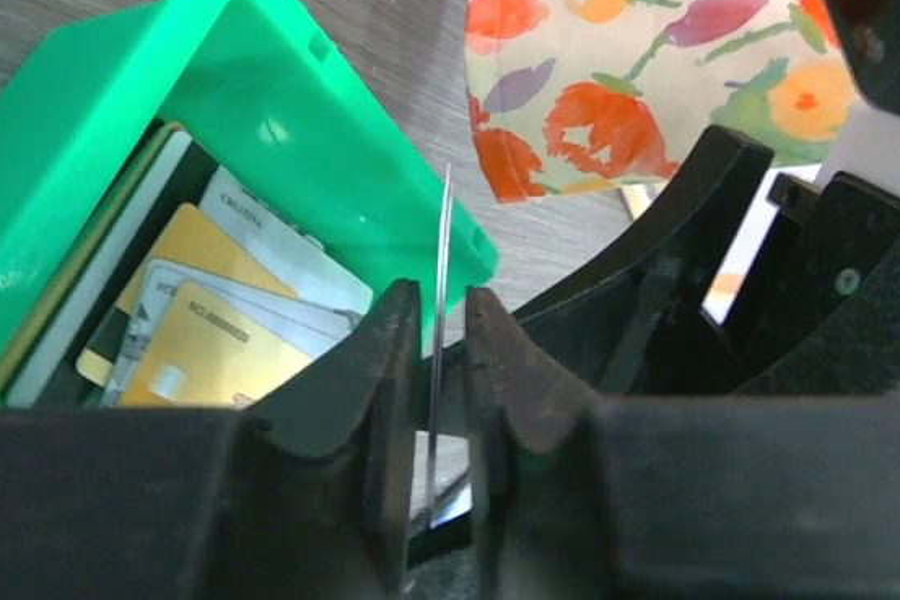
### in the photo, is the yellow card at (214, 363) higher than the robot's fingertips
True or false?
False.

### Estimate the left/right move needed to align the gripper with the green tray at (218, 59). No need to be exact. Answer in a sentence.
The left-right offset of the green tray at (218, 59) with respect to the end effector is 6 centimetres left.

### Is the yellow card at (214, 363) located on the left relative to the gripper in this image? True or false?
True.

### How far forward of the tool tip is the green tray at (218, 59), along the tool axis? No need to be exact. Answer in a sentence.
Only counting the approach direction, the green tray at (218, 59) is forward of the fingertip plane by 6 centimetres.

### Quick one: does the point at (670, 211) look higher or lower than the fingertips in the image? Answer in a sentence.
In the image, the point at (670, 211) appears higher than the fingertips.

